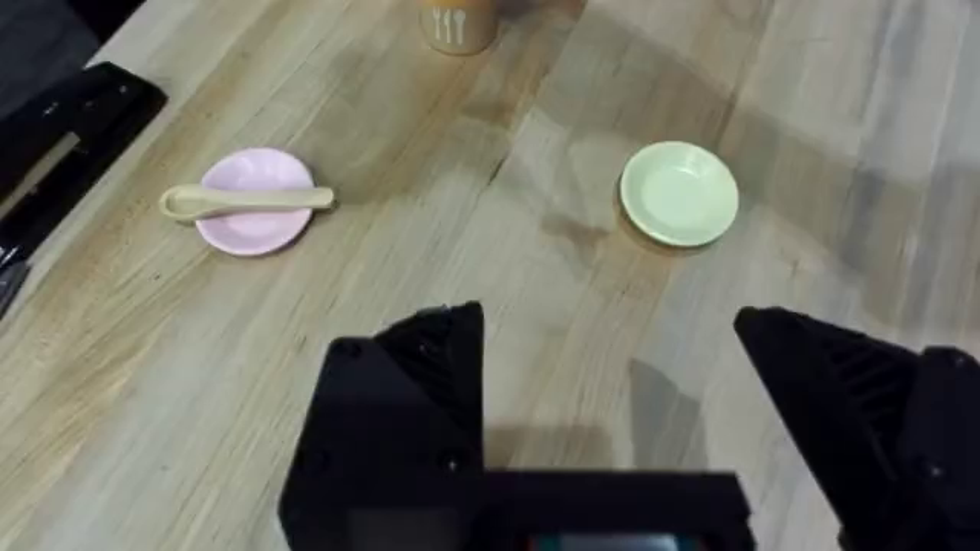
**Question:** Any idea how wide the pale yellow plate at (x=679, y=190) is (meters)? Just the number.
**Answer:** 0.079

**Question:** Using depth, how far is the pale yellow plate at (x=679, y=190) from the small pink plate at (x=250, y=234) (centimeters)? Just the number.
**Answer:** 29.1

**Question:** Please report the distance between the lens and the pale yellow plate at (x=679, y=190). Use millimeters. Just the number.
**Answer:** 385

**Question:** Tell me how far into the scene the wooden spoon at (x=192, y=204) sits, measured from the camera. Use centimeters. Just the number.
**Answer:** 36.2

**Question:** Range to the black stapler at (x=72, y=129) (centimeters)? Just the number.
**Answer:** 36.0

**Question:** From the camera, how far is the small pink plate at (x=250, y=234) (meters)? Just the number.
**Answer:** 0.366

